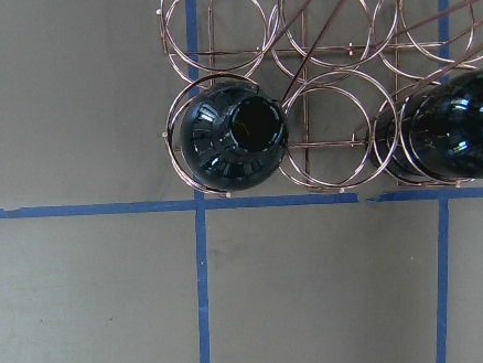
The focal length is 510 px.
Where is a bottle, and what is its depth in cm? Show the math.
Location: (473, 126)
Endpoints: (465, 74), (465, 178)
Size in the image = 178 - 74 = 104 px
Actual size: about 6.8 cm
Distance from the camera = focal length * actual size / size in the image = 510 * 6.8 / 104 = 33.3 cm
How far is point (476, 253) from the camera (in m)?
0.50
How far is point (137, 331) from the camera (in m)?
0.51
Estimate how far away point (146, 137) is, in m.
0.49
